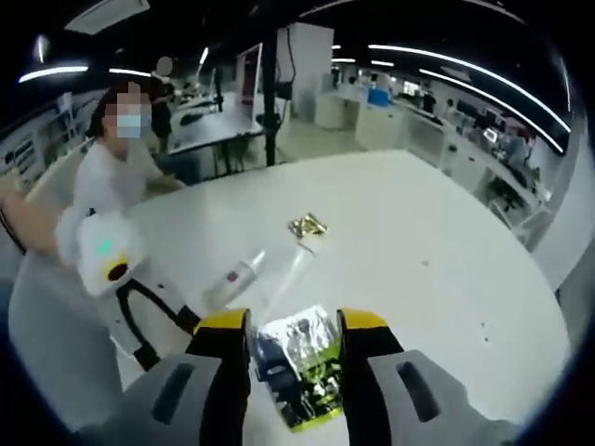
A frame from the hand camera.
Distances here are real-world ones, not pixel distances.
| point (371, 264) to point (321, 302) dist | 12.3cm |
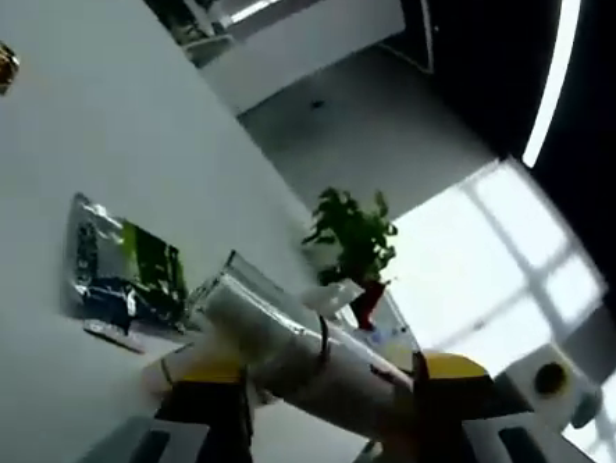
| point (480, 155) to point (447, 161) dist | 37.4cm |
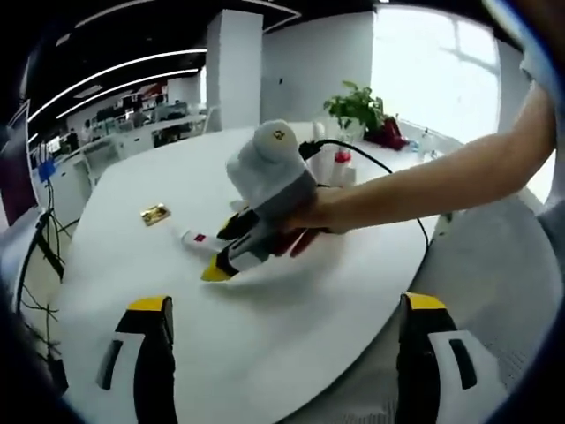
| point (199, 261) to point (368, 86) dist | 270.2cm |
